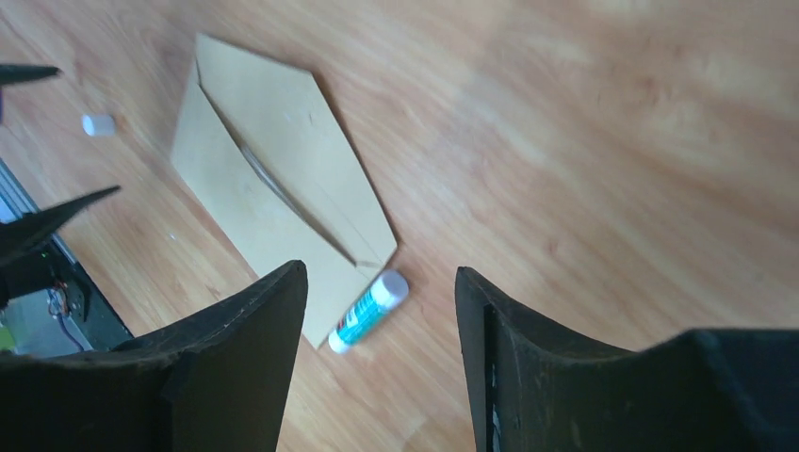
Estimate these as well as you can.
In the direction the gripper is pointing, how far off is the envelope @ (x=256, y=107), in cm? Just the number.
16.4
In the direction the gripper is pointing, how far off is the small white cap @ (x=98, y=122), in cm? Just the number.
25.0
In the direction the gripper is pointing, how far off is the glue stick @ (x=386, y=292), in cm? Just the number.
4.0
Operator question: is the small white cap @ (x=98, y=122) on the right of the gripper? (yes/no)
No
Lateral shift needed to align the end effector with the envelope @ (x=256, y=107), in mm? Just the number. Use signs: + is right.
-93
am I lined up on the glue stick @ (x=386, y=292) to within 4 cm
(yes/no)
No
